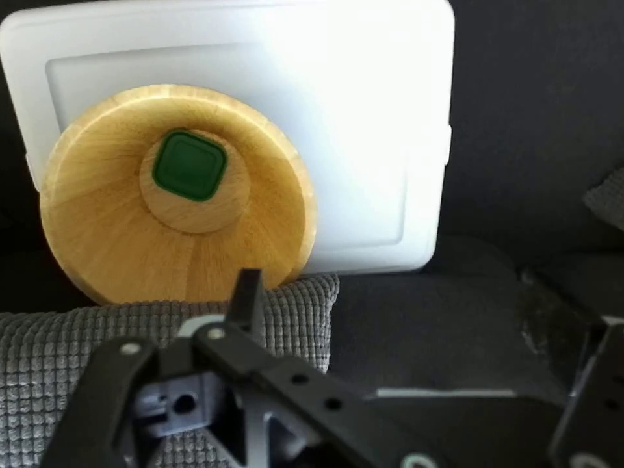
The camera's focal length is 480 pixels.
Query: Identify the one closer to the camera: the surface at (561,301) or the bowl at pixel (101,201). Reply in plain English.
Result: The closer one is the surface at (561,301).
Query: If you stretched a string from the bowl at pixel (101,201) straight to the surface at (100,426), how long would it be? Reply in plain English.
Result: approx 572 mm
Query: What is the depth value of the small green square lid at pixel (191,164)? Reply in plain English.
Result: The camera is 656 mm from the small green square lid at pixel (191,164).
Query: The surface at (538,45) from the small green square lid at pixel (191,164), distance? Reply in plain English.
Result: About 581 mm.
